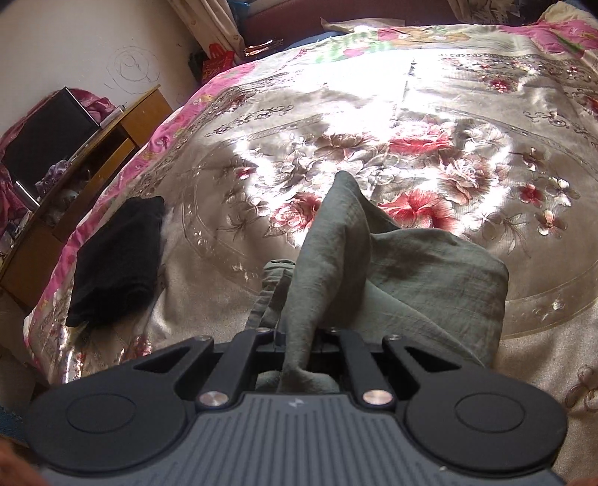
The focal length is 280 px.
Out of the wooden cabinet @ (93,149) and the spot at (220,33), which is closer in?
the wooden cabinet @ (93,149)
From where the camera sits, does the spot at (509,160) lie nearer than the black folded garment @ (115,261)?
yes
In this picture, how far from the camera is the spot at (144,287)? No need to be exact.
35 cm
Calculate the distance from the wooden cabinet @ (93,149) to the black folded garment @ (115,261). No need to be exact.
108 cm
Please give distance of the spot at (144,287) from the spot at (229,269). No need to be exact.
15 cm
